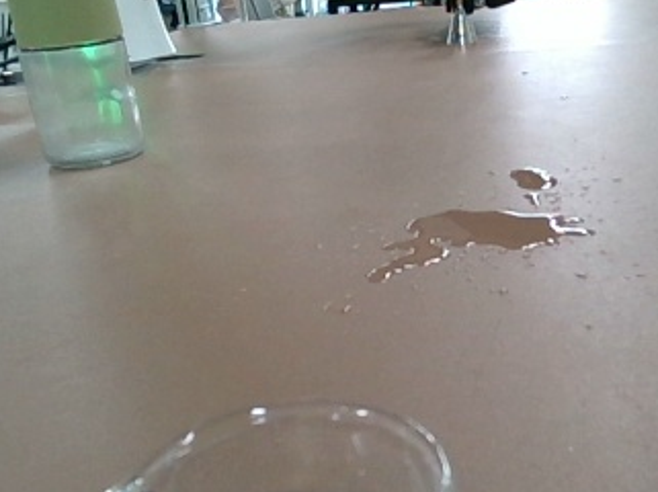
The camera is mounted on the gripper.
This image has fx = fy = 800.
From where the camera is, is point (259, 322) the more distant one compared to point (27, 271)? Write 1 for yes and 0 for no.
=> 0
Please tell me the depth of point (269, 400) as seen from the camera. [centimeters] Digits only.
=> 25.0
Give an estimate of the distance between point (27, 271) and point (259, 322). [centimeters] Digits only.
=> 14.5
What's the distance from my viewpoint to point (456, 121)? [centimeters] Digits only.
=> 59.5
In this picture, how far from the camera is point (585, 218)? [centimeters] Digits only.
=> 36.7
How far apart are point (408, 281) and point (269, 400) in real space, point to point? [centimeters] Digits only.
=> 9.6
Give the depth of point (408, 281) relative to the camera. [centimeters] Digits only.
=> 32.4
